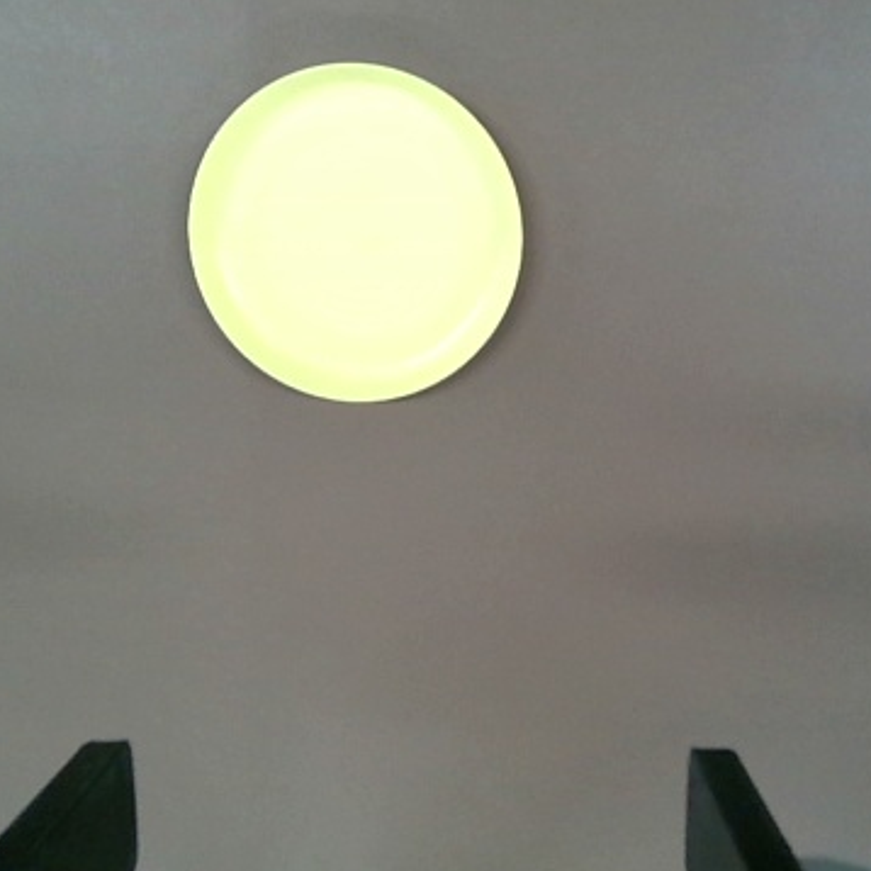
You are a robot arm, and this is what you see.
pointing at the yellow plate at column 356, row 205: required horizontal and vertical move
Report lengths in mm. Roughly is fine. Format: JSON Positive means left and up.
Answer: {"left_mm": 57, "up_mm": 142}
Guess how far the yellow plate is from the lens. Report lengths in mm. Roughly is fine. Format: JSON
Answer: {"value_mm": 531}
